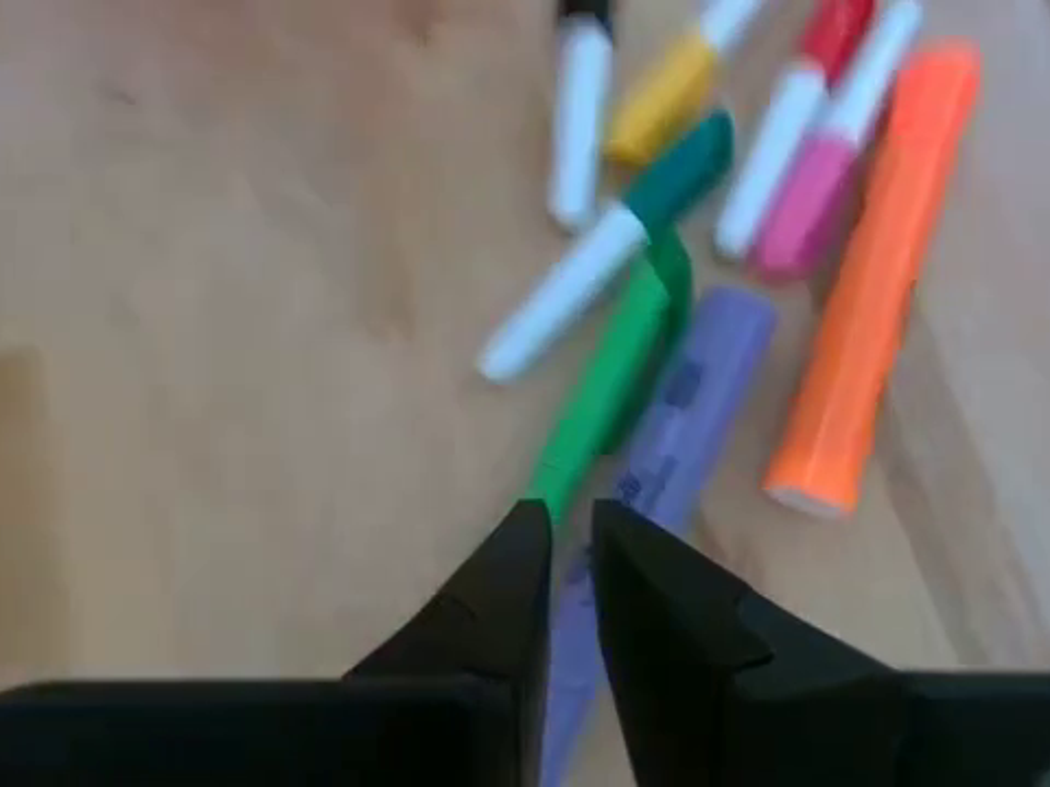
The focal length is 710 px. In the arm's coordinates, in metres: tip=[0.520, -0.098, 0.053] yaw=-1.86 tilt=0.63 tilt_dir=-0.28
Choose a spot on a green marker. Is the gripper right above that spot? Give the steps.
Green marker: at (615, 379)
Going straight down, the gripper lands at: (542, 549)
Error right in the image ~ 0.017 m
Error up in the image ~ 0.036 m
Image right, in the arm's axes = (cos(yaw), sin(yaw)) = (cos(-1.86), sin(-1.86)) = (-0.285, -0.958)
Image up, in the arm's axes = (-sin(yaw), cos(yaw)) = (0.958, -0.285)
Move = error right * image right + error up * image up = 0.017 * (-0.285, -0.958) + 0.036 * (0.958, -0.285) = (0.030, -0.027) m
New position = tip + move = (0.520, -0.098) + (0.030, -0.027) = (0.550, -0.125) m
Length of the move = sqrt(0.030**2 + (-0.027)**2) = 0.040 m
Lined up (within 0.02 m)? 0.040 >= 0.02, so no
